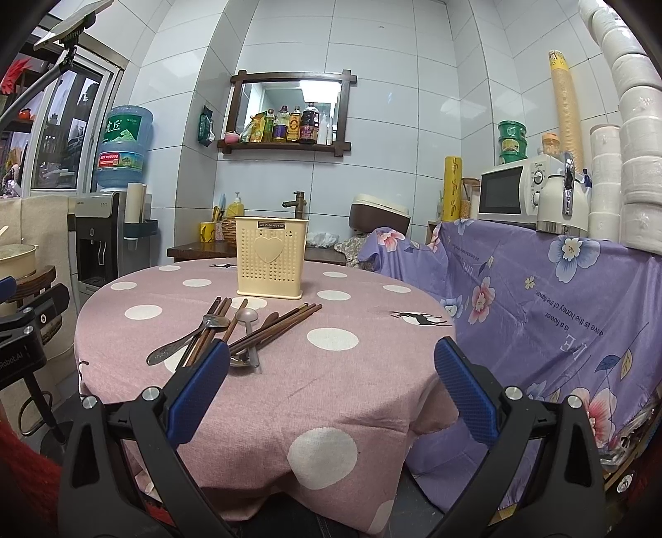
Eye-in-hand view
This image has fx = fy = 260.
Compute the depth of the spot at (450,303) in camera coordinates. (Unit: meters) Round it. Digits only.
0.96

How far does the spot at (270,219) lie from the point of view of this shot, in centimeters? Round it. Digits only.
46

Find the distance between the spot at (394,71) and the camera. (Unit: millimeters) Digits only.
1218

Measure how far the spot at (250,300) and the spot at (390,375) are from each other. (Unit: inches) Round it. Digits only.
12

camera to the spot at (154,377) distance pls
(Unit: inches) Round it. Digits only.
8

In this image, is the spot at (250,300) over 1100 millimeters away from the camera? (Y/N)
N

